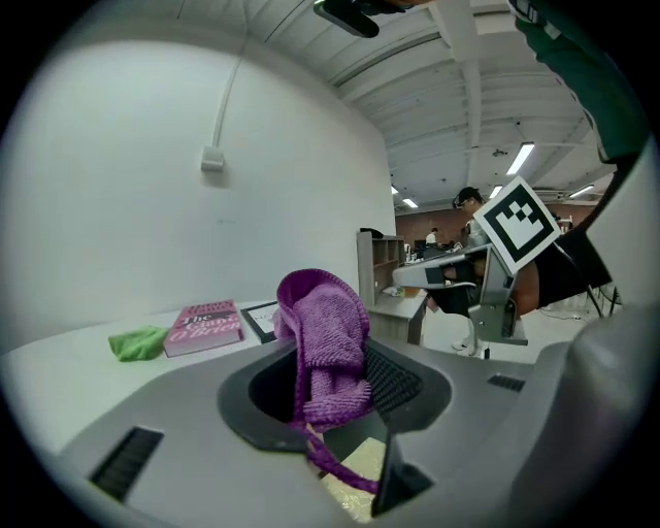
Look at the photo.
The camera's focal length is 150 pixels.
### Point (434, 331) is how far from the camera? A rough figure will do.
1.8 meters.

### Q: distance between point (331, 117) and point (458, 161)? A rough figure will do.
3.0 meters.

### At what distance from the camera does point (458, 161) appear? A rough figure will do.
2.3 meters.

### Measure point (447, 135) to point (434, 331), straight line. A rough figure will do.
2.9 meters.

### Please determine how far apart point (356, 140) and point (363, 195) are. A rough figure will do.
0.6 meters.

